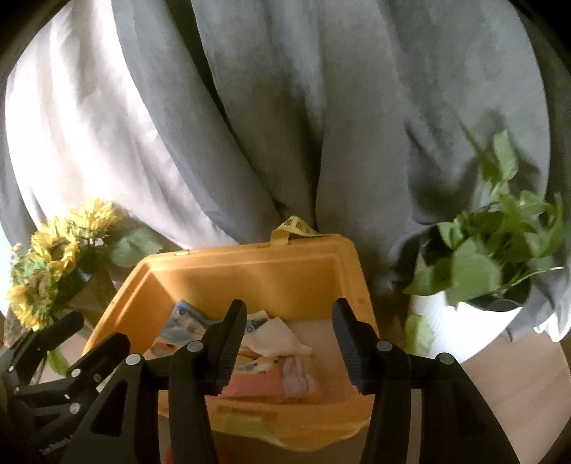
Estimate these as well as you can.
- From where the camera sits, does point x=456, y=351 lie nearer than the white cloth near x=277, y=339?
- yes
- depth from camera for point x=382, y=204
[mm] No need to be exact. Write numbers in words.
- two hundred twenty-five millimetres
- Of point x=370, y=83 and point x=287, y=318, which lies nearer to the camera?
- point x=370, y=83
